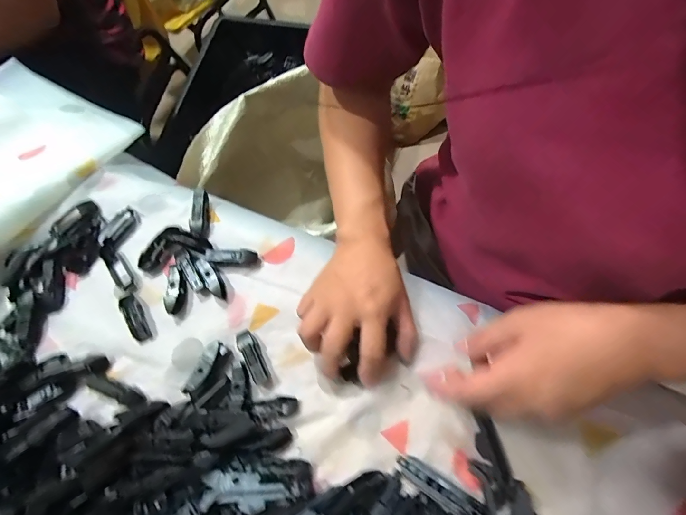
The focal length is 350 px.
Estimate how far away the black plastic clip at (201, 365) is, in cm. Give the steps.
Endpoints: (218, 341), (188, 394)
True size ≈ 5.7 cm
Apparent size = sqrt((218 - 188)^2 + (394 - 341)^2) = 61 px
Depth = focal length * true size / apparent size = 350 * 5.7 / 61 = 32.7 cm
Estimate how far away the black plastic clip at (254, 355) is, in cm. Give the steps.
Endpoints: (242, 331), (269, 387)
True size ≈ 6.0 cm
Apparent size = sqrt((269 - 242)^2 + (387 - 331)^2) = 62 px
Depth = focal length * true size / apparent size = 350 * 6.0 / 62 = 33.9 cm
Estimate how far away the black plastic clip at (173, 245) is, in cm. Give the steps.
Endpoints: (138, 267), (205, 238)
True size ≈ 8.0 cm
Apparent size = sqrt((205 - 138)^2 + (267 - 238)^2) = 73 px
Depth = focal length * true size / apparent size = 350 * 8.0 / 73 = 38.4 cm
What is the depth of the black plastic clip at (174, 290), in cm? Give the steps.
Endpoints: (178, 264), (169, 314)
True size ≈ 5.3 cm
Apparent size = sqrt((178 - 169)^2 + (314 - 264)^2) = 51 px
Depth = focal length * true size / apparent size = 350 * 5.3 / 51 = 36.4 cm
